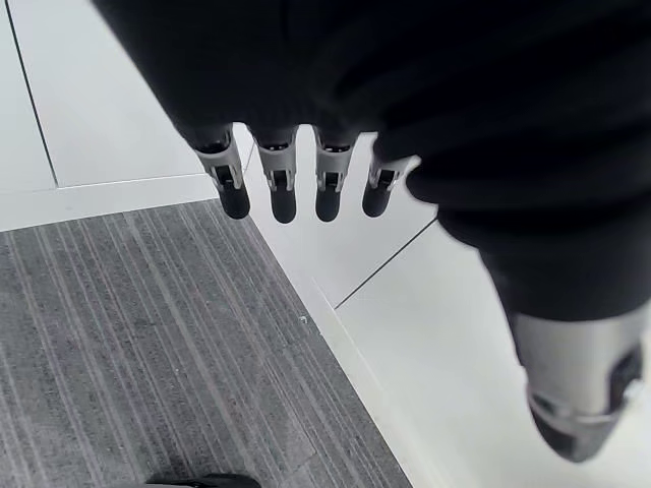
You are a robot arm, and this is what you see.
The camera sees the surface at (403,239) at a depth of 19.0 inches.
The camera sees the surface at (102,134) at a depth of 19.5 inches.
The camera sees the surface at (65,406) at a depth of 19.0 inches.
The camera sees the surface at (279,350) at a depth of 26.9 inches.
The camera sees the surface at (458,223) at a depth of 2.9 inches.
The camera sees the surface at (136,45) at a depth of 2.4 inches.
